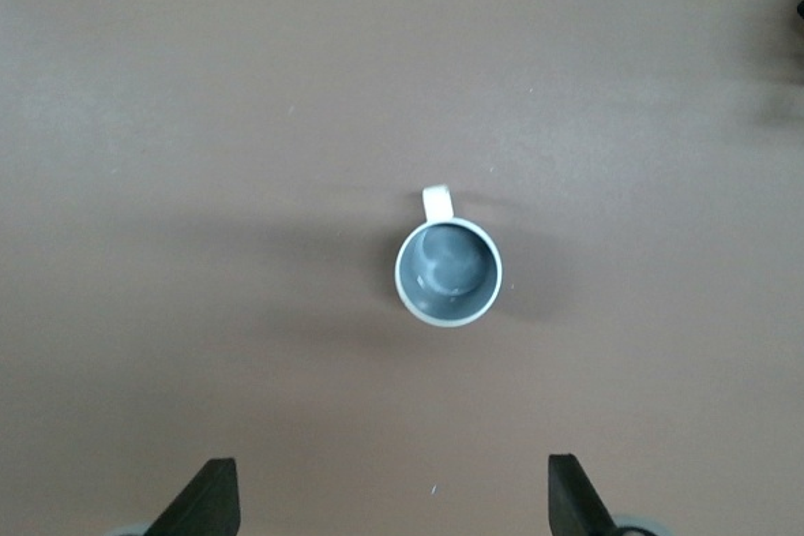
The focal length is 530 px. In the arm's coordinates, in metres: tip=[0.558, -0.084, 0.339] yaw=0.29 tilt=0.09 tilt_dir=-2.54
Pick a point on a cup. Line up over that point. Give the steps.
Cup: pixel (449, 263)
Spot straight below the gripper: (447, 282)
Offset right in the image ≈ 0.002 m
Offset up in the image ≈ 0.018 m
Image right, in the arm's axes = (cos(yaw), sin(yaw)) = (cos(0.29), sin(0.29)) = (0.958, 0.286)
Image up, in the arm's axes = (-sin(yaw), cos(yaw)) = (-0.286, 0.958)
Move = offset right × image right + offset up × image up = 0.002 × (0.958, 0.286) + 0.018 × (-0.286, 0.958) = (-0.003, 0.018) m
New position = tip + move = (0.558, -0.084) + (-0.003, 0.018) = (0.555, -0.066) m
Distance to move = √((-0.003)² + 0.018²) = 0.018 m
Already lined up (within 0.02 m)? 0.018 < 0.02, so yes
